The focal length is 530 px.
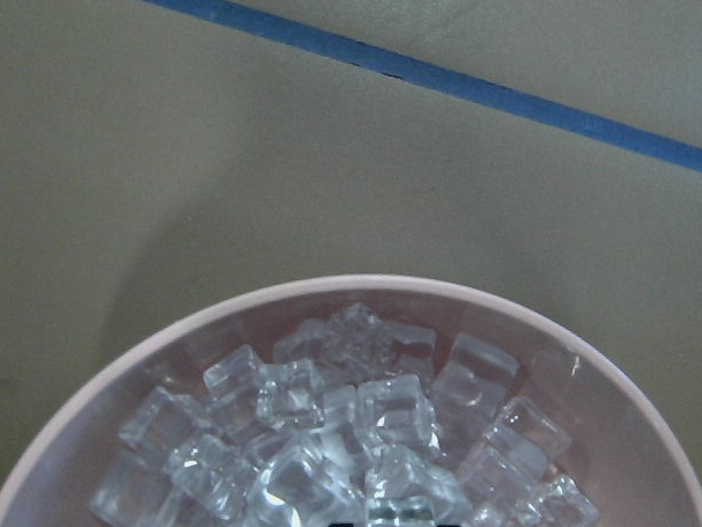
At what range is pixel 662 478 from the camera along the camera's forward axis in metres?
0.15

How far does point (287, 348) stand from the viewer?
0.18 m

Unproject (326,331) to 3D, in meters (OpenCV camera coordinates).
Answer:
(-0.008, 0.023, 0.184)

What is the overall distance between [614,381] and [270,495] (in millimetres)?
109

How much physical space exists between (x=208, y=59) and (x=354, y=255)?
10.1 cm

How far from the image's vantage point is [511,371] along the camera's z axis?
0.601 feet

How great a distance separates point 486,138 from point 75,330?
192mm

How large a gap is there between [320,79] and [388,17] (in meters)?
0.04

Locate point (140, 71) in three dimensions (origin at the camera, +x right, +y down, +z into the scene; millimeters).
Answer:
(-86, -79, 220)

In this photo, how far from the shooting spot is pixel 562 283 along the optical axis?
238 millimetres

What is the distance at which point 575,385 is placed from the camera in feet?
0.52

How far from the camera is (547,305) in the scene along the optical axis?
23.8 cm

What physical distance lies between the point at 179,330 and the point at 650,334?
211mm

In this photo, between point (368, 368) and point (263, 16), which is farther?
point (263, 16)

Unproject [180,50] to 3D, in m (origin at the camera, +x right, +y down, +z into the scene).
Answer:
(-0.070, -0.088, 0.221)

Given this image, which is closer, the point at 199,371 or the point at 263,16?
the point at 199,371

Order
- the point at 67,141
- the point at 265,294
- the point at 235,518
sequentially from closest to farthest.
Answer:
1. the point at 265,294
2. the point at 235,518
3. the point at 67,141

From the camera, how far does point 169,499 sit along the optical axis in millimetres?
182

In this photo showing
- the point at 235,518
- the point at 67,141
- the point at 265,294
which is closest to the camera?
the point at 265,294

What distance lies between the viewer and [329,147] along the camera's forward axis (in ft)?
0.74

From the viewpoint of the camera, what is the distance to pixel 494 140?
232 mm

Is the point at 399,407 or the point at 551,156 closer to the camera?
the point at 399,407

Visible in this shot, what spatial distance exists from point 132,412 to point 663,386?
225 millimetres
